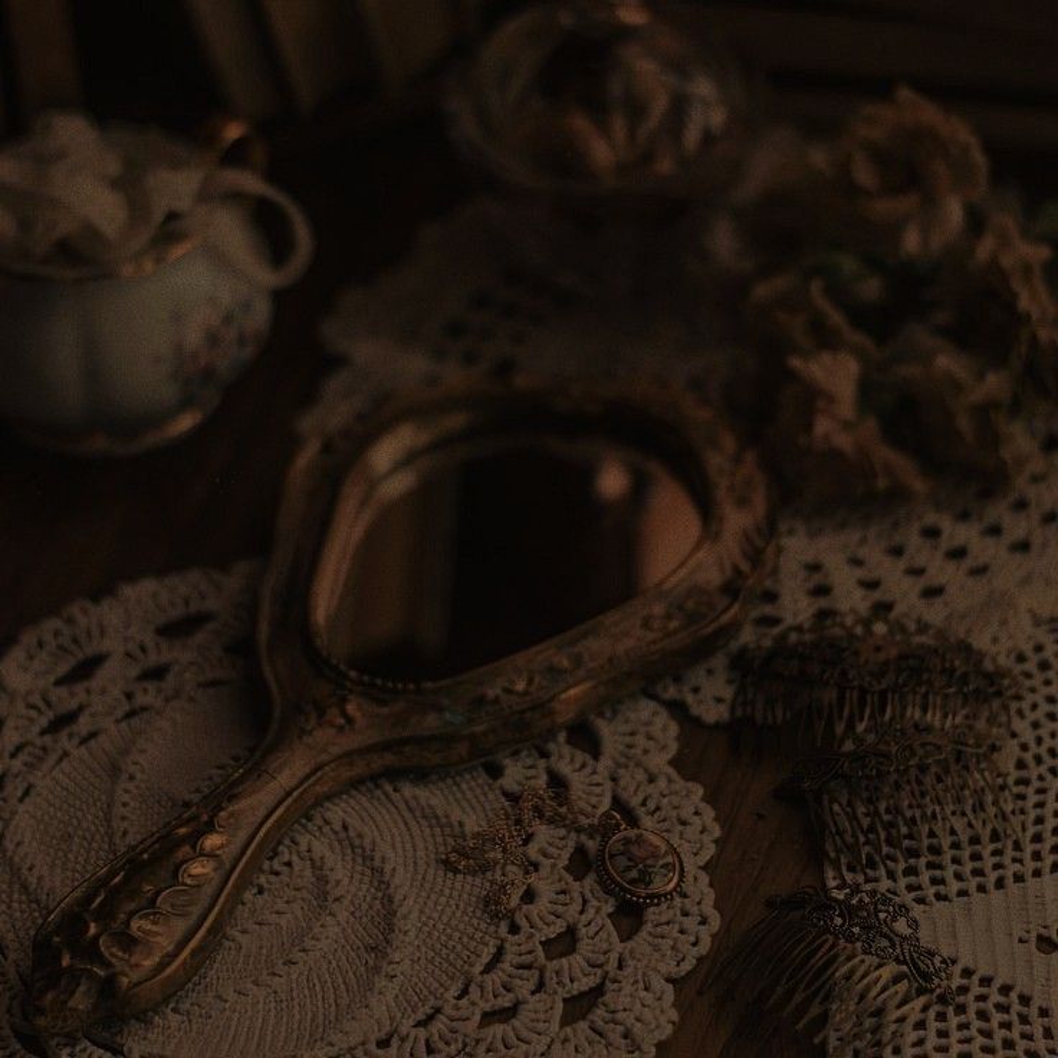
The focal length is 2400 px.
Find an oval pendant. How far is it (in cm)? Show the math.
Position in the image: (640, 866)
Endpoints: (600, 851), (682, 881)
Size in the image = √((682 − 600)² + (881 − 851)²) = 87 px
True size ≈ 2.3 cm
Depth = focal length × true size / size in the image = 2400 × 2.3 / 87 = 63.4 cm
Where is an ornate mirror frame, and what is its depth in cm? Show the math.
Position in the image: (398, 720)
Endpoints: (30, 991), (709, 410)
Size in the image = √((709 − 30)² + (991 − 410)²) = 894 px
True size ≈ 24.0 cm
Depth = focal length × true size / size in the image = 2400 × 24.0 / 894 = 64.4 cm
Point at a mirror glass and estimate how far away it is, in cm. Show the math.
Position in the image: (495, 551)
Endpoints: (314, 608), (687, 490)
Size in the image = √((687 − 314)² + (608 − 490)²) = 391 px
True size ≈ 11.4 cm
Depth = focal length × true size / size in the image = 2400 × 11.4 / 391 = 70.0 cm
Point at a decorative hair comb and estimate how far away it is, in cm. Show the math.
Position in the image: (866, 682)
Endpoints: (736, 676), (1006, 684)
Size in the image = √((1006 − 736)² + (684 − 676)²) = 270 px
True size ≈ 7.5 cm
Depth = focal length × true size / size in the image = 2400 × 7.5 / 270 = 66.7 cm
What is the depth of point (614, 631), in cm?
66.1
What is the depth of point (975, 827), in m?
0.633
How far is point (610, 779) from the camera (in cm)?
64.7
